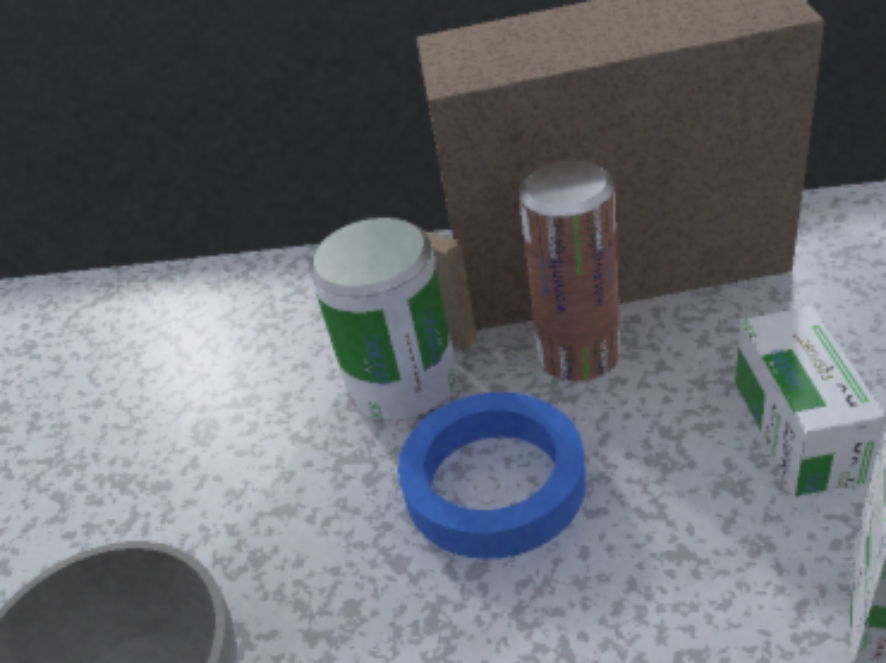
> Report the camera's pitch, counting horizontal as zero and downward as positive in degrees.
40
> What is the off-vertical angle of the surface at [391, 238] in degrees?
90
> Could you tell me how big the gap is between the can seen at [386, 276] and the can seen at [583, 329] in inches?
2.1
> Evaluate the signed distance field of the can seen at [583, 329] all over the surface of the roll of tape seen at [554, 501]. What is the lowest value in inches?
1.5
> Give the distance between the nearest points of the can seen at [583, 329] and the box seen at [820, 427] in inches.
2.9
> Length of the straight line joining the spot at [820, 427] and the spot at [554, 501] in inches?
5.5
